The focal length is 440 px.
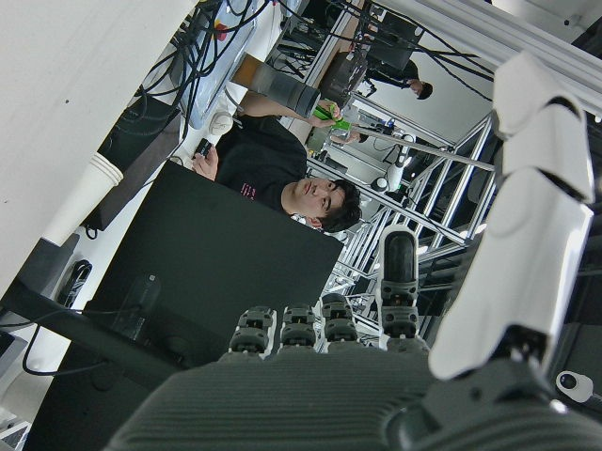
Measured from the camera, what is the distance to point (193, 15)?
66.1 centimetres

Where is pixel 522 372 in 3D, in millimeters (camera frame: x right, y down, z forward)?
(36, 23, 71)

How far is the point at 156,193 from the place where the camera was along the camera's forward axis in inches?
27.03

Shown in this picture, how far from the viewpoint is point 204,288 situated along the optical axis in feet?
2.180

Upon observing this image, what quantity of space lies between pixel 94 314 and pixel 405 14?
24.79 inches

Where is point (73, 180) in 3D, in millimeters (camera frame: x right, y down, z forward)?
(-266, -56, 508)

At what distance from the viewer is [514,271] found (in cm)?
7.8

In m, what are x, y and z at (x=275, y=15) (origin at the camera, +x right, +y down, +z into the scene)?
(-0.072, -0.561, 1.145)

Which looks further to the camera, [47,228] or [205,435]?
[47,228]

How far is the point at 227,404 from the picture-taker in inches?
3.42

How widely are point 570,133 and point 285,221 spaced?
1.930ft

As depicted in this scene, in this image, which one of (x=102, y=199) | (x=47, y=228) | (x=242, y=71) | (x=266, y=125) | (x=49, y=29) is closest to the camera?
(x=49, y=29)

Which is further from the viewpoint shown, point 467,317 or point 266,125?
point 266,125

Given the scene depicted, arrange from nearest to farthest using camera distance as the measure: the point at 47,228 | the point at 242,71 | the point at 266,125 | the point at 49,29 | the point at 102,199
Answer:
1. the point at 49,29
2. the point at 47,228
3. the point at 102,199
4. the point at 242,71
5. the point at 266,125

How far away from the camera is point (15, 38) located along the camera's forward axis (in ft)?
1.109

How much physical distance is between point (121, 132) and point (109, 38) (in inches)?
8.51

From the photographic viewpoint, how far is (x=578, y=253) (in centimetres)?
8.0

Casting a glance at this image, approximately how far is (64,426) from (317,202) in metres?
1.054

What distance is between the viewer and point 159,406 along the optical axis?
88 mm

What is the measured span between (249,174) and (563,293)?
152.6 cm

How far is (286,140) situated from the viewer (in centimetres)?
163.5

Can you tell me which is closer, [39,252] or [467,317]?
[467,317]

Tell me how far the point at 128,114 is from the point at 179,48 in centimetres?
13.7
